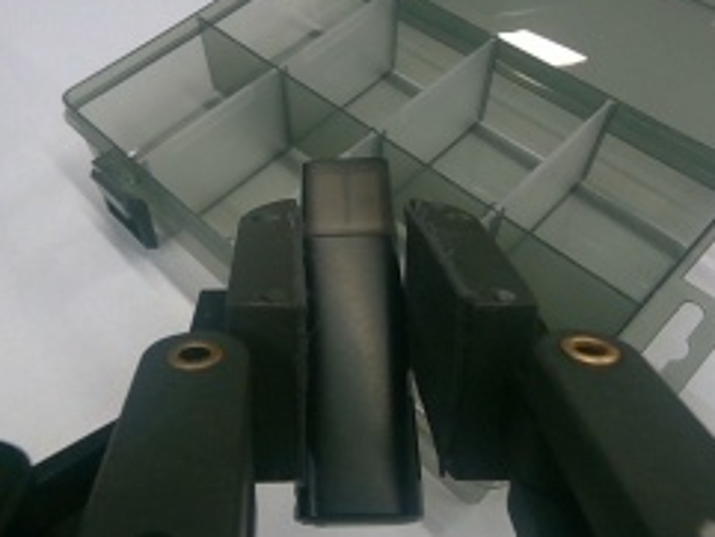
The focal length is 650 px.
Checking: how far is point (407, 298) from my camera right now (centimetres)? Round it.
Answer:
About 10 centimetres.
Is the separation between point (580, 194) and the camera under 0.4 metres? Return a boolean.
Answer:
true
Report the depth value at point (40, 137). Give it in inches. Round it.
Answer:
Approximately 11 inches.
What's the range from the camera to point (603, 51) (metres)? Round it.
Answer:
It's about 0.30 metres away.
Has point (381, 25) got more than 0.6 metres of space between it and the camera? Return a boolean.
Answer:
false
